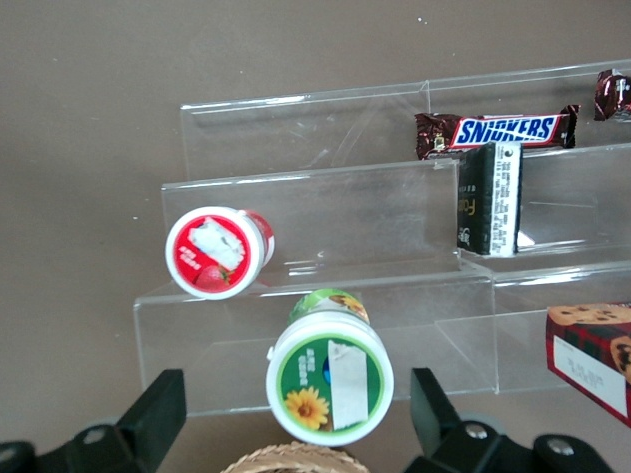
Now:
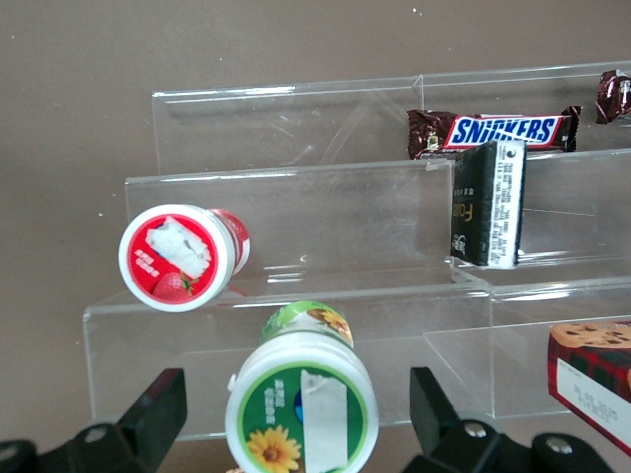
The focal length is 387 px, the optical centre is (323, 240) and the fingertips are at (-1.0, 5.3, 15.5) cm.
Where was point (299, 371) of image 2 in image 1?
[326, 341]
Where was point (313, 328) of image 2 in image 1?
[336, 308]
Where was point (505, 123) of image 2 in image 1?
[507, 123]
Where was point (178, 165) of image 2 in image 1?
[205, 171]
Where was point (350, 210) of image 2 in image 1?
[364, 208]
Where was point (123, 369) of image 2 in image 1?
[169, 352]
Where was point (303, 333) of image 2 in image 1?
[328, 312]
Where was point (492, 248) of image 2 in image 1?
[493, 239]
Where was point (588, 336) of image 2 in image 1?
[580, 315]
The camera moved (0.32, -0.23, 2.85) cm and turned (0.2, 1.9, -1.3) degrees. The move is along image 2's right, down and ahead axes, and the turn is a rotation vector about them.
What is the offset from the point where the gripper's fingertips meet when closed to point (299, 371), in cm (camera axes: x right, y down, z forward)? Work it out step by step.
Match in image 1: (326, 341)
Lens distortion: small
With the camera's turn undone = (326, 341) rotated by (-0.2, -1.9, 1.3) degrees = (311, 342)
Shift in y = 342 - 371 = -29 px
Pixels from centre = 342 - 240 = 102 px
Depth = (focal length · move down - pixels from centre · move ahead) / shift = (387 · (-0.23) - 102 · 2.85) / (-29) = (-89.01 - 290.7) / (-29) = -379.71 / (-29) = 13.1 cm
Right of the camera = (x - centre x) · depth / focal length = (299 - 323) · 13.1 / 387 = -0.8 cm
Down from the camera = (y - centre y) · depth / focal length = (371 - 240) · 13.1 / 387 = 4.4 cm
From the fingertips = (right, down, depth) - fingertips = (-0.8, 4.4, 13.1) - (-1.0, 5.3, 15.5) = (0.2, -0.9, -2.4) cm
Would the fingertips close on that exact spot? maybe
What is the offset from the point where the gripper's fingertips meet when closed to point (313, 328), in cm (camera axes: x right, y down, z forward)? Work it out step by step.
Match in image 1: (336, 308)
Lens distortion: small
With the camera's turn undone = (336, 308) rotated by (-0.2, -1.9, 1.3) degrees = (322, 309)
Shift in y = 309 - 328 = -19 px
Pixels from centre = 309 - 240 = 69 px
Depth = (focal length · move down - pixels from centre · move ahead) / shift = (387 · (-0.23) - 69 · 2.85) / (-19) = (-89.01 - 196.65) / (-19) = -285.66 / (-19) = 15.0 cm
Right of the camera = (x - centre x) · depth / focal length = (313 - 323) · 15.0 / 387 = -0.4 cm
Down from the camera = (y - centre y) · depth / focal length = (328 - 240) · 15.0 / 387 = 3.4 cm
From the fingertips = (right, down, depth) - fingertips = (-0.4, 3.4, 15.0) - (-1.0, 5.3, 15.5) = (0.6, -1.9, -0.5) cm
Would the fingertips close on that exact spot? no
